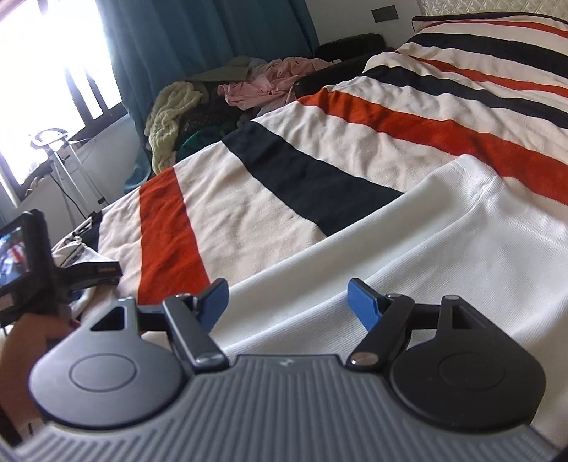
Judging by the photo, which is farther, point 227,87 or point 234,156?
point 227,87

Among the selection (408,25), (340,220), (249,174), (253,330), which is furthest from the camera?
(408,25)

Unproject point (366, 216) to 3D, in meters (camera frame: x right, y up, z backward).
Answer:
(0.069, 0.006, -0.234)

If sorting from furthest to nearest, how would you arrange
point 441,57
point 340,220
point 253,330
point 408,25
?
point 408,25 > point 441,57 > point 340,220 > point 253,330

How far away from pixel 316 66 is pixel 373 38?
46.4cm

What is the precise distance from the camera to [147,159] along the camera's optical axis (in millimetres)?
1268

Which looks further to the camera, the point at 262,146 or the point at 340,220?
the point at 262,146

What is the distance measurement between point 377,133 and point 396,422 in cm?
38.8

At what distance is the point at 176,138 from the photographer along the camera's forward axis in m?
1.093

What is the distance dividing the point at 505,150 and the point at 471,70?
1.548 feet

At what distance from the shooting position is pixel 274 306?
0.610 feet

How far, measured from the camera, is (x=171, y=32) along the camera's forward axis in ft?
3.782

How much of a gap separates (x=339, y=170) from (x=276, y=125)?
0.749 ft

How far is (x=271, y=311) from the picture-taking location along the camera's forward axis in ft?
0.606

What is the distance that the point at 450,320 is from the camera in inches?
2.70

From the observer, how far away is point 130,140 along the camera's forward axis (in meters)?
1.327

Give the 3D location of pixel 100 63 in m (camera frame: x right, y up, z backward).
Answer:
(-1.220, 1.027, -1.136)

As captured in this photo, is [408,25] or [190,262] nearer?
[190,262]

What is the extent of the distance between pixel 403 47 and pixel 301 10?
126.2 centimetres

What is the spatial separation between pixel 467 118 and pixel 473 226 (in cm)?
24.8

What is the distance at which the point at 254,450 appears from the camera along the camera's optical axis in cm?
3.2

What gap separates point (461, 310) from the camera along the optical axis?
7.5 cm

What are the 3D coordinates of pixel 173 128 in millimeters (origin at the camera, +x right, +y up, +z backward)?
(-540, 439, -1091)
